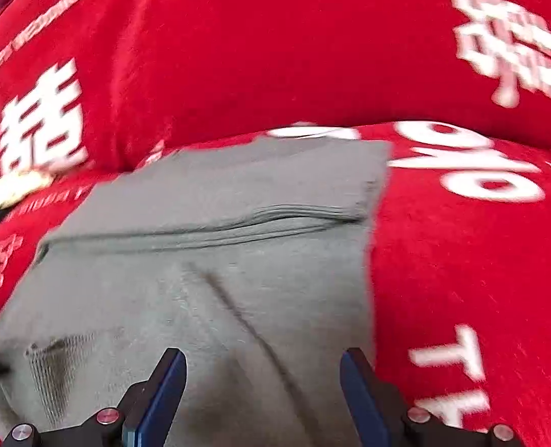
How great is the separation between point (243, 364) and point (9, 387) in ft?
0.761

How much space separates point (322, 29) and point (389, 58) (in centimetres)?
8.9

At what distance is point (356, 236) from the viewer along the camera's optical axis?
0.655 ft

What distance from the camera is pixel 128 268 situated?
250 millimetres

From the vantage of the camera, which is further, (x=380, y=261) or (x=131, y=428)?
(x=380, y=261)

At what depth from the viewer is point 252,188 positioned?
275mm

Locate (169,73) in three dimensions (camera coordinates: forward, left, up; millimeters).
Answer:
(413, 154, 232)

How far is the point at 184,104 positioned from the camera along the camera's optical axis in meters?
0.437

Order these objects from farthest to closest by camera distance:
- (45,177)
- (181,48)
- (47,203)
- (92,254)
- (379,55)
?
(45,177)
(47,203)
(181,48)
(379,55)
(92,254)

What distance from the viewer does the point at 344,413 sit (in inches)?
4.96

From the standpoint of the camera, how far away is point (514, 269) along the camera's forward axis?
17.0 cm

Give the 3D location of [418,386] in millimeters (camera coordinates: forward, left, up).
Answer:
(130, -74, -79)

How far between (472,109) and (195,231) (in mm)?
377

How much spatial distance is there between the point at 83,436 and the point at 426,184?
303 mm

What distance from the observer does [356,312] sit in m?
0.164

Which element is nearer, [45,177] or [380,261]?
[380,261]

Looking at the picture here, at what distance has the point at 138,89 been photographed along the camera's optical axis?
0.438 meters

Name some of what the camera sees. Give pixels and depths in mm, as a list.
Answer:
- red blanket [498, 285]: 163 mm
- grey garment [219, 275]: 217 mm
